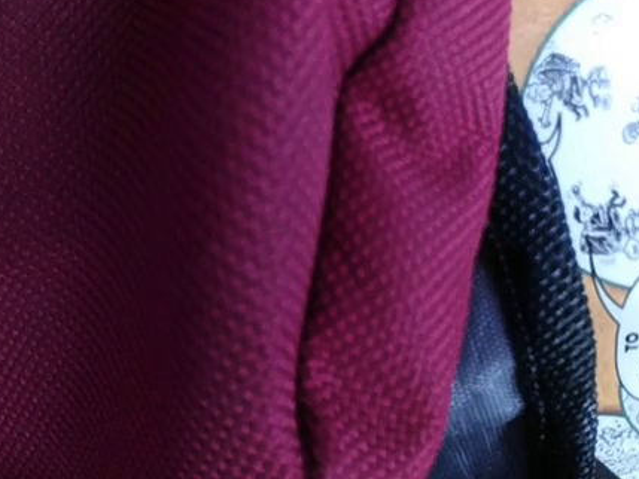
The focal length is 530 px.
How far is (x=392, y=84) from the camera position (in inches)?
2.48

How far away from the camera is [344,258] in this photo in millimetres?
64

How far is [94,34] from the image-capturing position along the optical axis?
0.244 ft

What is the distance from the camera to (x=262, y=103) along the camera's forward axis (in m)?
0.060

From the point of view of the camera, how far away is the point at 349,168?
63 millimetres

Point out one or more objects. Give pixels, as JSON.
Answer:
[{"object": "orange book", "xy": [556, 2]}]
